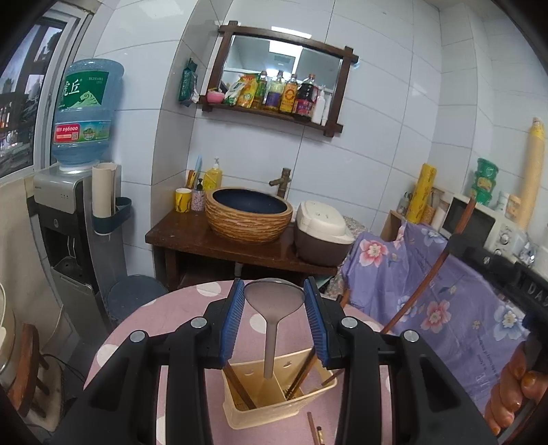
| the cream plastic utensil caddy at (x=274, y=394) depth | 23.4cm |
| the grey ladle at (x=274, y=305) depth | 12.2cm |
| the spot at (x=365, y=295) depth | 77.9cm |
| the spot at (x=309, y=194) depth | 116.4cm |
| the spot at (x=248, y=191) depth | 104.5cm |
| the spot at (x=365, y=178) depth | 113.4cm |
